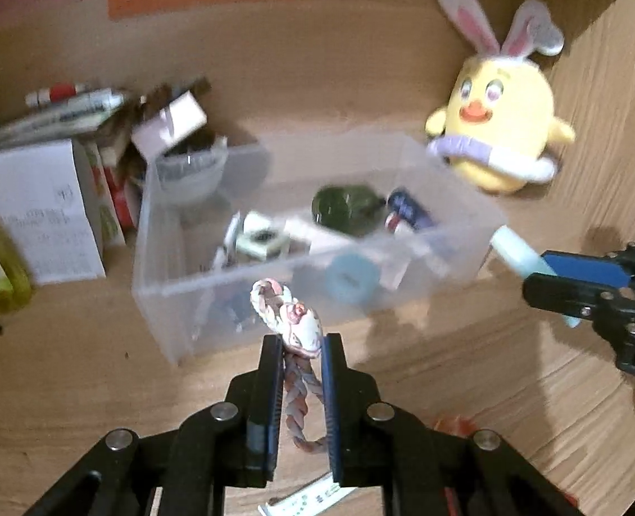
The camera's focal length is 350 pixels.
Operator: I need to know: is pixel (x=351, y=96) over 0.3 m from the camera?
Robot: yes
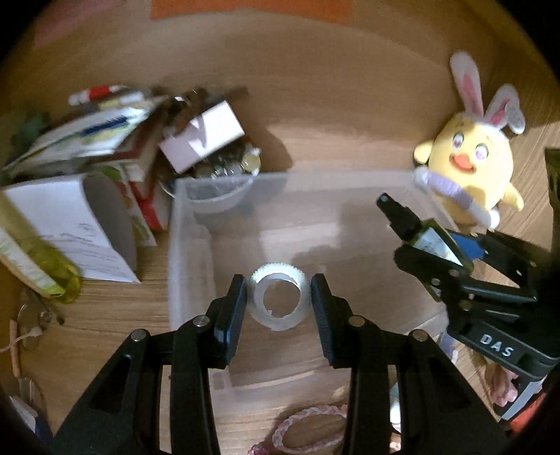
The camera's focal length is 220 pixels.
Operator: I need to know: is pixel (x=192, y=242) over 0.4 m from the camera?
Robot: no
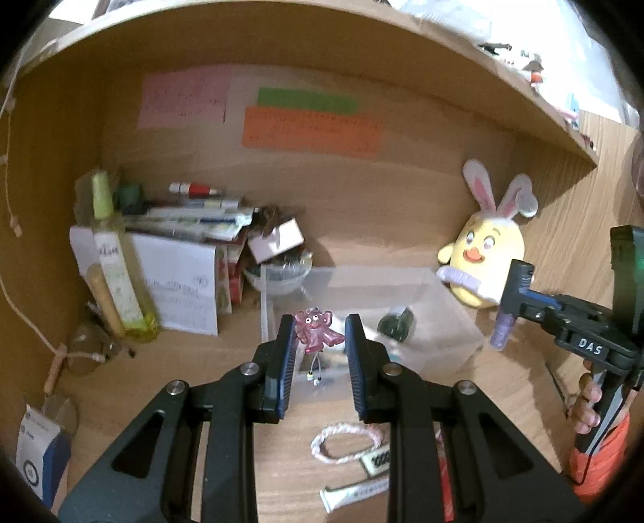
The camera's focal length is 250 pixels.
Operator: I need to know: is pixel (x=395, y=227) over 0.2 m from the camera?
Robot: yes
